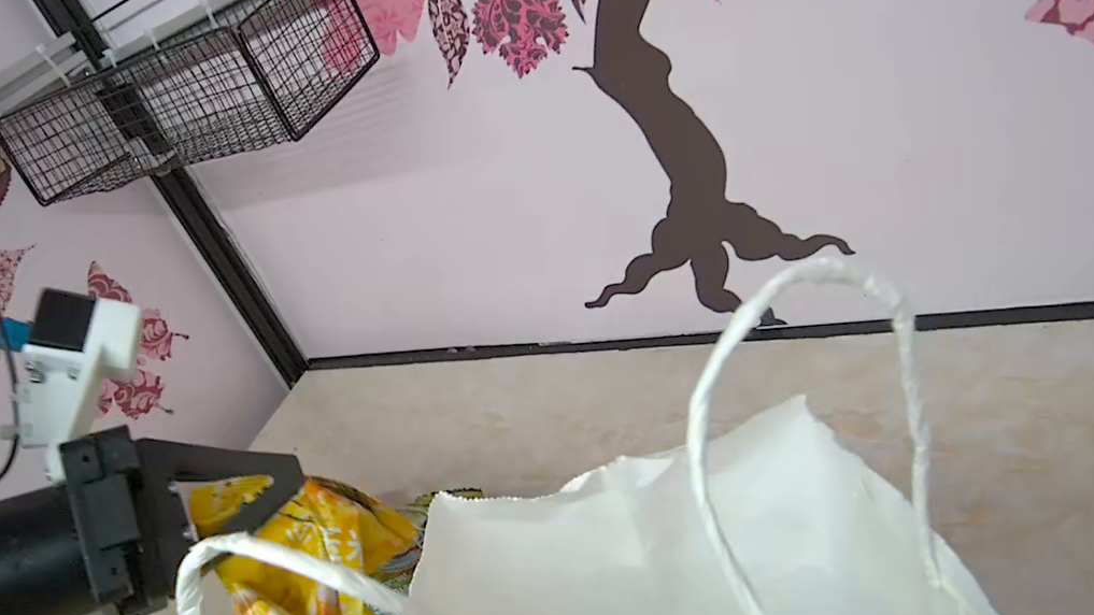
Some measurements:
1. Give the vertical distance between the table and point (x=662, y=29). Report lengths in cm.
26.2 cm
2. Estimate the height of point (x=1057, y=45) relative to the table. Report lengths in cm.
17.4 cm
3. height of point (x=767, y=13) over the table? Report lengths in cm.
24.9 cm
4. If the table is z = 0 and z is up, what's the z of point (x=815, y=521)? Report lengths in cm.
23.7 cm
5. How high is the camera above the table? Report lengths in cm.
44.5 cm
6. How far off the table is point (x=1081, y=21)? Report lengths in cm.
18.6 cm
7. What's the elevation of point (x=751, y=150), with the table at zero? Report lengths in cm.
14.8 cm
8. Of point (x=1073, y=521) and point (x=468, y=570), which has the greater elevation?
point (x=468, y=570)
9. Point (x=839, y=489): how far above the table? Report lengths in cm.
24.8 cm
